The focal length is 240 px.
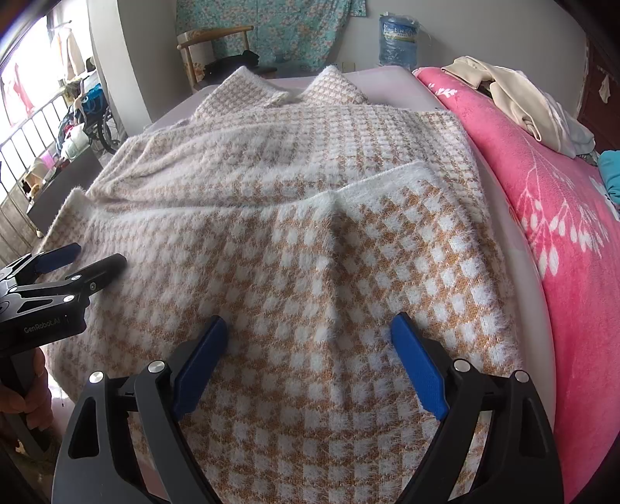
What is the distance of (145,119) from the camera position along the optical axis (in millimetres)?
1080

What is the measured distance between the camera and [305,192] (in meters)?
0.138

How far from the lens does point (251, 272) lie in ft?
0.414

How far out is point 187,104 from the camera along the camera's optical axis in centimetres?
43.4

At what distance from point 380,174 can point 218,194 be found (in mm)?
102

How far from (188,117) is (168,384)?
0.482 metres

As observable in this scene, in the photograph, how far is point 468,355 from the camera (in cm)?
8.4

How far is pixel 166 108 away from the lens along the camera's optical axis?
1.167 m

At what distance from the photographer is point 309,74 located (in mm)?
1305

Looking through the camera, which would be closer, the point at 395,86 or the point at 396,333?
the point at 396,333

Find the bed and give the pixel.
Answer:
[515, 271]

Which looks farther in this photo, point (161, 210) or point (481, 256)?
point (161, 210)

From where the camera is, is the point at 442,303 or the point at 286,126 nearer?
the point at 442,303

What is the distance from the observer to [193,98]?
1.509 ft

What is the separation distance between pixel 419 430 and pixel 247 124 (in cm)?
28.2

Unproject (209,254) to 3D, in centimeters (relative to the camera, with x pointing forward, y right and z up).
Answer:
(12.7, -5.5, 0.1)

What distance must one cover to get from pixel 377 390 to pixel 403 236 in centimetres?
7.8

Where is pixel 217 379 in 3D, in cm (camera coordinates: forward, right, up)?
(9.7, -4.3, -5.8)
